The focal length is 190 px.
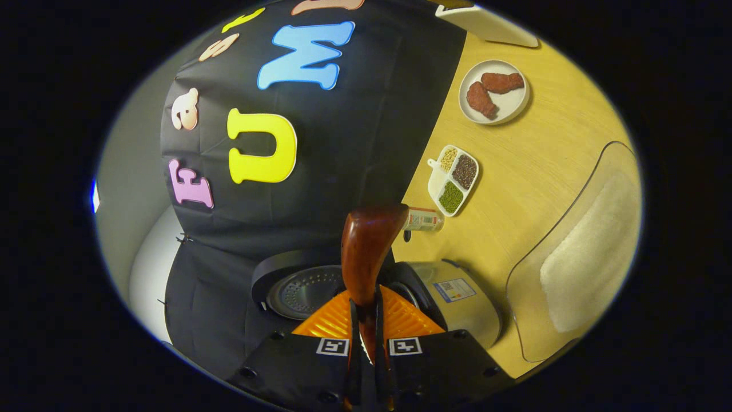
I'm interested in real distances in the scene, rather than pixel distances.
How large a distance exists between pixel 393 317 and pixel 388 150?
627 millimetres

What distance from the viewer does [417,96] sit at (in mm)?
510

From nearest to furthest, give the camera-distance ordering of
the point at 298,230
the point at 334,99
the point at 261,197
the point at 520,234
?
the point at 520,234 → the point at 334,99 → the point at 261,197 → the point at 298,230

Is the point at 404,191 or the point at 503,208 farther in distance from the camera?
the point at 404,191

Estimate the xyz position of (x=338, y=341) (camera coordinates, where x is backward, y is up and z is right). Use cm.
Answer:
(-6.2, -6.8, -1.3)

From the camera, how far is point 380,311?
96mm

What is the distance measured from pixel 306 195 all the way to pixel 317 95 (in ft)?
1.459

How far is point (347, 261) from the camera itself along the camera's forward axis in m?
0.093

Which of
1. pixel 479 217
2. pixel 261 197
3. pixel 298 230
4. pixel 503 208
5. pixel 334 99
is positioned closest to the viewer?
pixel 503 208

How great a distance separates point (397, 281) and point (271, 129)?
65.2 centimetres

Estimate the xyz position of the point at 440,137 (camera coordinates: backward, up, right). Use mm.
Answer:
(-485, 248, 221)

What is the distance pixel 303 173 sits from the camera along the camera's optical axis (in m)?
0.662

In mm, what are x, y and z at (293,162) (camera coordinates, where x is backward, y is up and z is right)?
(-619, 195, -269)

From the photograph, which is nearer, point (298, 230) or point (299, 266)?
point (299, 266)

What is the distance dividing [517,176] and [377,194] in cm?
54.9

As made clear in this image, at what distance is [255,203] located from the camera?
2.372ft

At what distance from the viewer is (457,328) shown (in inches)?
6.03

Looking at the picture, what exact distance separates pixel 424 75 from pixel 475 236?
60.6 cm

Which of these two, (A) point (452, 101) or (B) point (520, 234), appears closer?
(B) point (520, 234)

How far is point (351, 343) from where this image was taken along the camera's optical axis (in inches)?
2.59

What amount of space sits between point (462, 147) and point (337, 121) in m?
0.415

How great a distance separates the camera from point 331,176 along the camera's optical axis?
26.69 inches

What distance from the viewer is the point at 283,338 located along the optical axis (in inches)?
2.27
